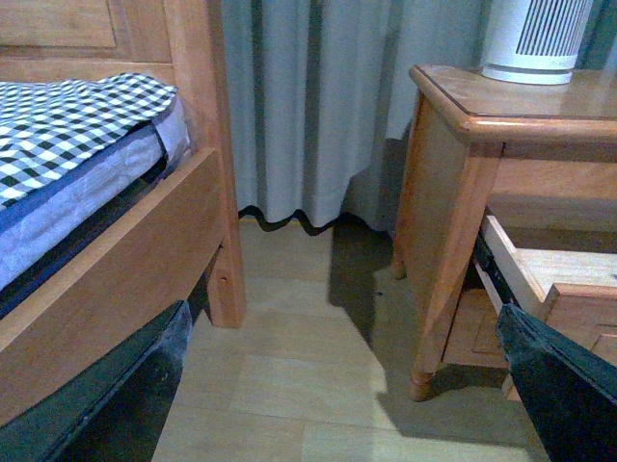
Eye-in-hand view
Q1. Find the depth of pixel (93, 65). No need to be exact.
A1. 52 cm.

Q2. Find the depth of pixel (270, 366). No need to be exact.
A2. 71 cm.

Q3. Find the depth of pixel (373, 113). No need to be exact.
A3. 96 cm.

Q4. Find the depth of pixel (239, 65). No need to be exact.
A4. 89 cm.

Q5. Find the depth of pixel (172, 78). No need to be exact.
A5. 51 cm.

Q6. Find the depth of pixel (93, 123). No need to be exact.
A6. 37 cm.

